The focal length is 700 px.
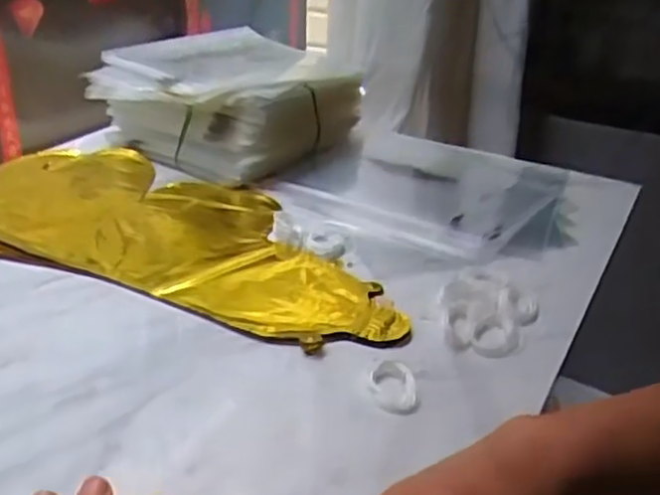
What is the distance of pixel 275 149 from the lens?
73.1 cm

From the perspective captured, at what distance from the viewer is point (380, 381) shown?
0.455 meters

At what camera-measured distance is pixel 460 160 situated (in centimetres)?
77.4

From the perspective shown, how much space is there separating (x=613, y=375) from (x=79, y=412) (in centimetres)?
108.5

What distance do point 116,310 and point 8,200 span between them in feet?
0.809

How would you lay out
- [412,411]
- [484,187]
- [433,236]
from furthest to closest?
[484,187] → [433,236] → [412,411]

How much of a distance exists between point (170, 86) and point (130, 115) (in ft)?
0.354

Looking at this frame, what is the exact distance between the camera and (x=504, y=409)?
436 mm

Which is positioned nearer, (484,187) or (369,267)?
(369,267)

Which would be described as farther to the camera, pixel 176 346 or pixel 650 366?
pixel 650 366

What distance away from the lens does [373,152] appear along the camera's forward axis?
802mm

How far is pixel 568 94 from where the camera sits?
5.422 feet

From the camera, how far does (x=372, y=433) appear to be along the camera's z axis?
41.6cm

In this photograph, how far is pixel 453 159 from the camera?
777 millimetres

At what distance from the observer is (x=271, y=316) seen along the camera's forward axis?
511 millimetres

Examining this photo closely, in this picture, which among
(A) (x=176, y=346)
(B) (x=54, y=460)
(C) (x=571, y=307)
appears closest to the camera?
(B) (x=54, y=460)

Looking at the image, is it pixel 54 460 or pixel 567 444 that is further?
pixel 54 460

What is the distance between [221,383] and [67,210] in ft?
1.065

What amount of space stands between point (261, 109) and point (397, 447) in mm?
408

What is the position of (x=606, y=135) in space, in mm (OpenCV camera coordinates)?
(451, -182, 1142)

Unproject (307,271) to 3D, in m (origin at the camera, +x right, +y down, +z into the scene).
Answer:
(-0.018, 0.020, 0.571)

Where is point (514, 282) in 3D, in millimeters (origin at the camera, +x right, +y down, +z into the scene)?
(148, 28, 563)

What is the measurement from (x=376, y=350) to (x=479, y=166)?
0.356 m
